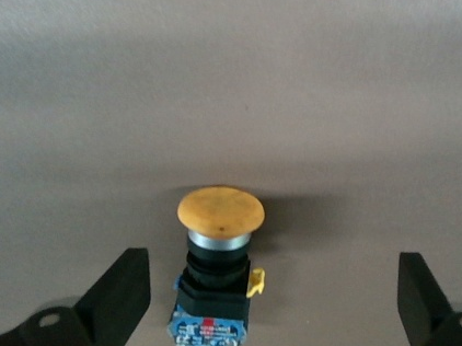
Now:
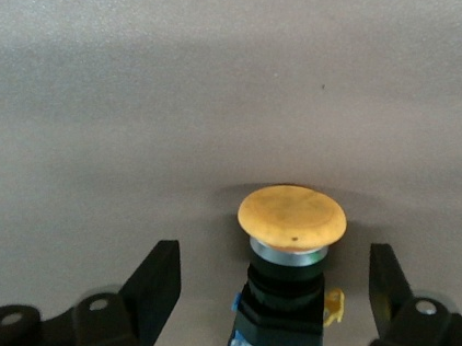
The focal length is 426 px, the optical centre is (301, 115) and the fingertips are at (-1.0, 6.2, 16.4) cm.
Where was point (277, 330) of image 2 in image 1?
[210, 301]
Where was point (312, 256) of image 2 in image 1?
[237, 242]
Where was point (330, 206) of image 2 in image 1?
[251, 203]
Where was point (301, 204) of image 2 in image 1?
[229, 202]
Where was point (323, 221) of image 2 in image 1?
[245, 215]
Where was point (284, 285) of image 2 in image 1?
[215, 265]
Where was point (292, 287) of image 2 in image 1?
[222, 267]
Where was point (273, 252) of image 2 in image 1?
[205, 240]
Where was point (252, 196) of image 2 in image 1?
[189, 196]
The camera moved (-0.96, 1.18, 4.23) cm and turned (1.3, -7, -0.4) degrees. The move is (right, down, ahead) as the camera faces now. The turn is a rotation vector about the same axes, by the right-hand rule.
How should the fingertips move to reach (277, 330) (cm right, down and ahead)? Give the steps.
In image 1: (210, 301)
Lens distortion: small
Corrected for the turn = (210, 301) rotated by (-1.3, 7, 0.4) degrees = (261, 309)
Parallax in y = 309 - 330 = -21 px
Pixels from centre = 309 - 115 = 194 px
Depth = (focal length * move down - pixels from centre * move ahead) / parallax = (426 * 1.18 - 194 * 4.23) / (-21) = (502.68 - 820.62) / (-21) = -317.94 / (-21) = 15.1 cm
Right of the camera = (x - centre x) * depth / focal length = (277 - 301) * 15.1 / 426 = -0.9 cm
Down from the camera = (y - centre y) * depth / focal length = (330 - 115) * 15.1 / 426 = 7.6 cm
From the fingertips = (right, down, depth) - fingertips = (-0.9, 7.6, 15.1) - (-1.0, 6.2, 16.4) = (0.1, 1.4, -1.3) cm
Between the fingers? maybe
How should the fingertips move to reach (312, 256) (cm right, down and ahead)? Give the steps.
In image 1: (237, 242)
Lens distortion: small
Corrected for the turn = (237, 242) rotated by (-1.3, 7, 0.4) degrees = (288, 251)
Parallax in x = 288 - 312 = -24 px
Pixels from centre = 288 - 301 = -13 px
Depth = (focal length * move right - pixels from centre * move ahead) / parallax = (426 * (-0.96) - (-13) * 4.23) / (-24) = (-408.96 - (-54.99)) / (-24) = -353.97 / (-24) = 14.7 cm
Right of the camera = (x - centre x) * depth / focal length = (312 - 301) * 14.7 / 426 = 0.4 cm
Down from the camera = (y - centre y) * depth / focal length = (256 - 115) * 14.7 / 426 = 4.9 cm
From the fingertips = (right, down, depth) - fingertips = (0.4, 4.9, 14.7) - (-1.0, 6.2, 16.4) = (1.4, -1.3, -1.7) cm
Between the fingers? maybe
